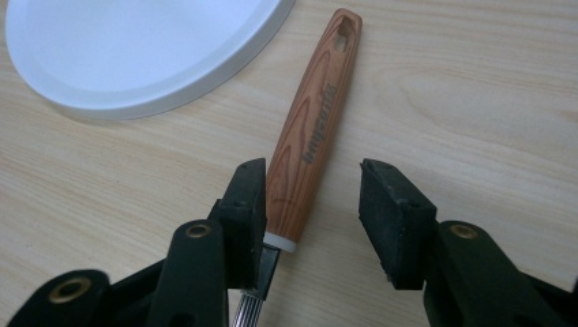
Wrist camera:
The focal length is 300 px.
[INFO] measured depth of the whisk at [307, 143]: 0.125 meters
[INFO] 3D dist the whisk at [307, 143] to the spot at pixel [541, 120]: 0.104 meters
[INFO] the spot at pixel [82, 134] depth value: 0.179 meters
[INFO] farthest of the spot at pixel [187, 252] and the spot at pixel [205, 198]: The spot at pixel [205, 198]
